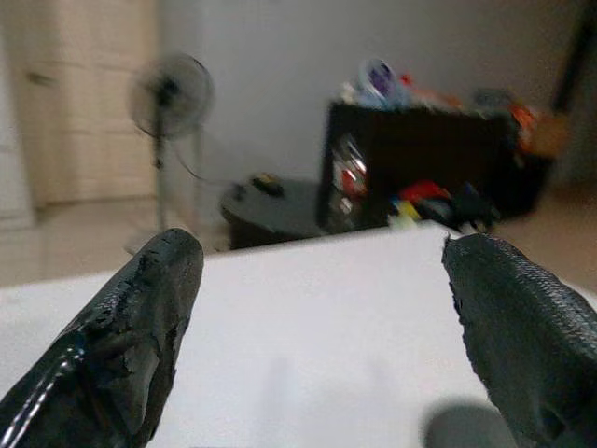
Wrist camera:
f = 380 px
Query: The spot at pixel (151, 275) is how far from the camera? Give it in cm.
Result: 7.3
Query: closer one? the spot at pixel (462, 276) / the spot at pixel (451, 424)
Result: spot at pixel (462, 276)
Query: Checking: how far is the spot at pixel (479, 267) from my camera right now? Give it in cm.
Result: 8.2
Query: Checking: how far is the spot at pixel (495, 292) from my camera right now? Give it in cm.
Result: 7.6
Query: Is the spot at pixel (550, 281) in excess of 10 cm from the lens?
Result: no
